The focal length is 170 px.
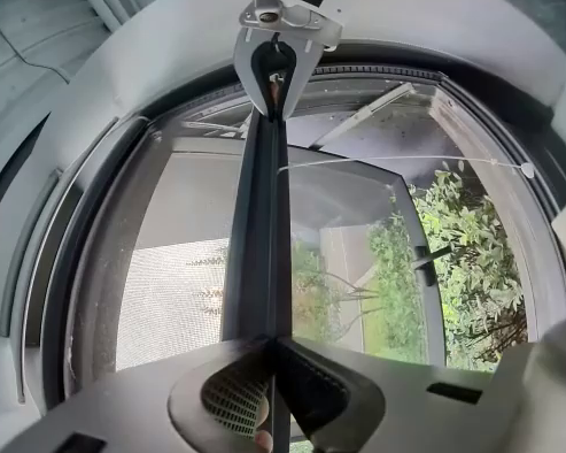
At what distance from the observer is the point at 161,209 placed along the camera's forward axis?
14.18 inches

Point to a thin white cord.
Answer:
(404, 158)

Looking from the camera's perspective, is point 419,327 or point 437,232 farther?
point 437,232

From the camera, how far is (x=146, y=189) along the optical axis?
0.352 metres

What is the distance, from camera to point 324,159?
51.5cm

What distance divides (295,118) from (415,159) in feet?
1.602

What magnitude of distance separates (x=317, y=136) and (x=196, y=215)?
391mm

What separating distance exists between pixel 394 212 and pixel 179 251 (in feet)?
2.033

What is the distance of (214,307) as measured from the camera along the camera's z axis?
29.0cm

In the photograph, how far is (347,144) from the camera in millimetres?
562

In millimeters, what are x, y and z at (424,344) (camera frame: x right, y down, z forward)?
(380, 298, 326)

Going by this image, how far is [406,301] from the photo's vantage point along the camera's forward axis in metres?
0.392

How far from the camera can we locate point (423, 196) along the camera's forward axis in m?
0.586

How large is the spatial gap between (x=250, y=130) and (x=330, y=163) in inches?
15.64

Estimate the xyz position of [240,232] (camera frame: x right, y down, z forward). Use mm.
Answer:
(-32, 4, 129)

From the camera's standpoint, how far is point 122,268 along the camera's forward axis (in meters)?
0.261

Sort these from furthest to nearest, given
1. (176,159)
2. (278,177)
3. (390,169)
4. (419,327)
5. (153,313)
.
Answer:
(390,169) → (176,159) → (419,327) → (153,313) → (278,177)

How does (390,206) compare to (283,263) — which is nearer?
(283,263)
